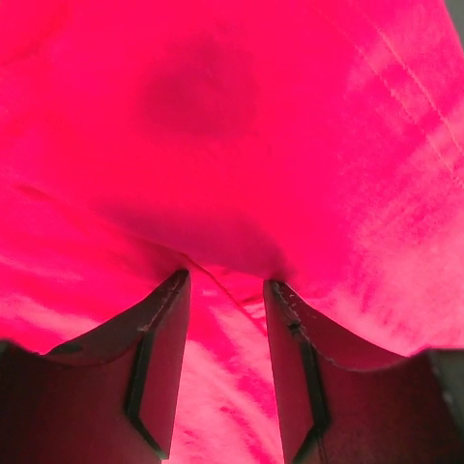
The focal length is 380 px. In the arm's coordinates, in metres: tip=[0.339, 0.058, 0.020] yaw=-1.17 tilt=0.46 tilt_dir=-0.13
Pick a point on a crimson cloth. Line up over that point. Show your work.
Crimson cloth: at (311, 144)
Where the gripper would land: (224, 280)
Gap right in the image: about 0.031 m
Gap up in the image: about 0.054 m
Image right, in the arm's axes = (cos(yaw), sin(yaw)) = (cos(-1.17), sin(-1.17)) = (0.390, -0.921)
Image up, in the arm's axes = (-sin(yaw), cos(yaw)) = (0.921, 0.390)
Move = gap right * image right + gap up * image up = 0.031 * (0.390, -0.921) + 0.054 * (0.921, 0.390) = (0.062, -0.007) m
Target = tip + move = (0.339, 0.058) + (0.062, -0.007) = (0.401, 0.051) m
Length of the move = sqrt(0.062^2 + (-0.007)^2) = 0.062 m
Lined up already (within 0.02 m)? 0.062 >= 0.02, so no
